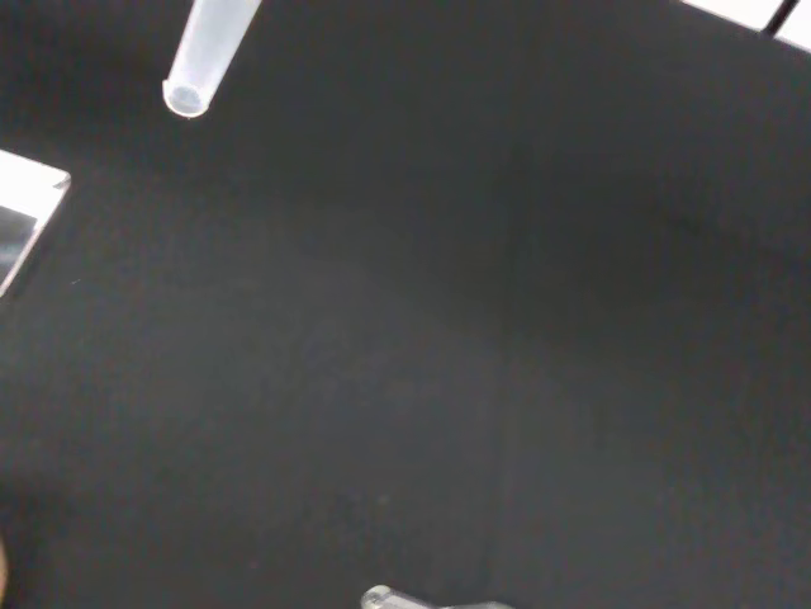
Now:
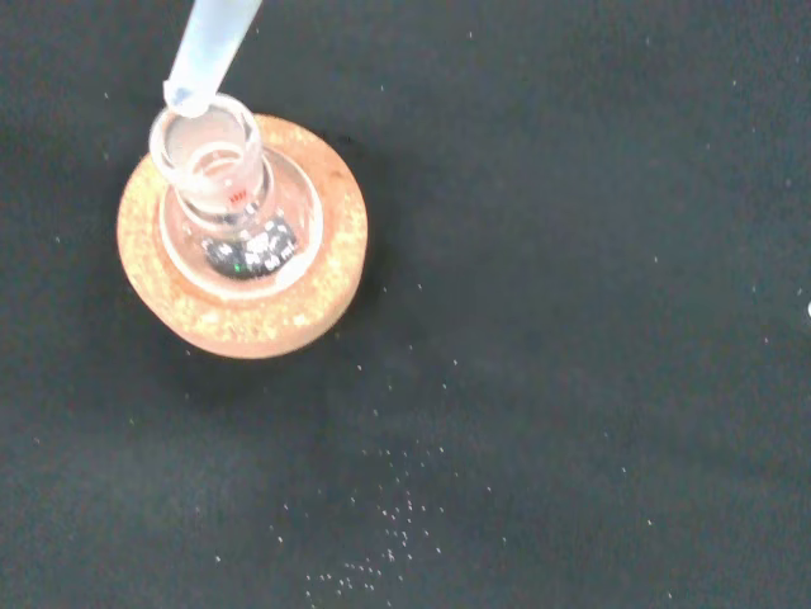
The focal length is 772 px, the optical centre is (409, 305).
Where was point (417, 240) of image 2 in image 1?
[52, 569]
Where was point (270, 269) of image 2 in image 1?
out of view
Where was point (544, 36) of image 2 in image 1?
[175, 398]
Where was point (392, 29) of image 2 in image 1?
[50, 399]
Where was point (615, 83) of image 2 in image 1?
[228, 431]
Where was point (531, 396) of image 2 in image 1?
out of view
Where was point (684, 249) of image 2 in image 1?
[275, 559]
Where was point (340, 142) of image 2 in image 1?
out of view
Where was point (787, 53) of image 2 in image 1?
[358, 404]
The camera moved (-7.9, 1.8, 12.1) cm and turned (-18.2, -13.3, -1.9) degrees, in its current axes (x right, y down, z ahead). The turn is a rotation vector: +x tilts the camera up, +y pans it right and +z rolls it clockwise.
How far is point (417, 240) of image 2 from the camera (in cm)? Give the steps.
In image 1: (52, 569)
Lens distortion: small
Without the rotation = (52, 569) rotated by (18.2, 13.3, 1.9) degrees = (261, 296)
Parallax in x = 261 - 417 = -156 px
Pixels from centre = 261 - 409 = -148 px
Depth = (focal length * move right - pixels from centre * move ahead) / parallax = (772 * (-7.9) - (-148) * 12.1) / (-156) = (-6098.8 - (-1790.8)) / (-156) = -4308 / (-156) = 27.6 cm
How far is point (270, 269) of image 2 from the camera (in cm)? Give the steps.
In image 1: out of view, so can't triangulate
Depth by eye ~ 24.5 cm
